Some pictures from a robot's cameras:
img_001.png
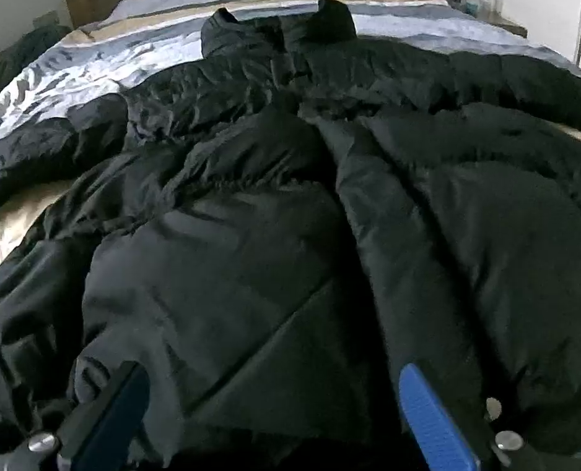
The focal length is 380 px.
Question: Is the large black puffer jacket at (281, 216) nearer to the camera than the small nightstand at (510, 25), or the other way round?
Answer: large black puffer jacket

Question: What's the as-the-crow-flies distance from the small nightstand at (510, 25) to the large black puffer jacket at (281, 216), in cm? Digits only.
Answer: 207.9

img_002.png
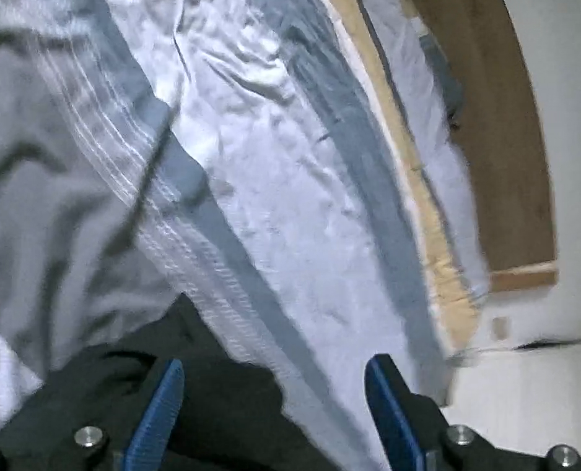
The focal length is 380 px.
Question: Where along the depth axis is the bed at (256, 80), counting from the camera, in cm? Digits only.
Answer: 51.0

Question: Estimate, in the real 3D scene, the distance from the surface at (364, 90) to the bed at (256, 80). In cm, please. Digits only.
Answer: 47.2

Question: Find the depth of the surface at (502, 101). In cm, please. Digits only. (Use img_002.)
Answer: 122.8

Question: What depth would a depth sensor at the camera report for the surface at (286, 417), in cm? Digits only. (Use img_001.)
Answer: 13.9

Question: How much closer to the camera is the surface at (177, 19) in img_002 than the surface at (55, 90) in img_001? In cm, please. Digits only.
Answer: 41.4

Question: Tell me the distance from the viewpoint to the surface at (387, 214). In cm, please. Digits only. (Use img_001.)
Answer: 21.7

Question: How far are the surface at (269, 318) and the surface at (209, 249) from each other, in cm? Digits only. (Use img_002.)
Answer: 12.2

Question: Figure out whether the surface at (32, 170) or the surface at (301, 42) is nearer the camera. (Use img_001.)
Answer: surface at (32, 170)

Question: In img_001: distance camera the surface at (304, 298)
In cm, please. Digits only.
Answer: 17.3

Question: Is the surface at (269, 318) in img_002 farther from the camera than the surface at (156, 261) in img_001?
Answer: yes

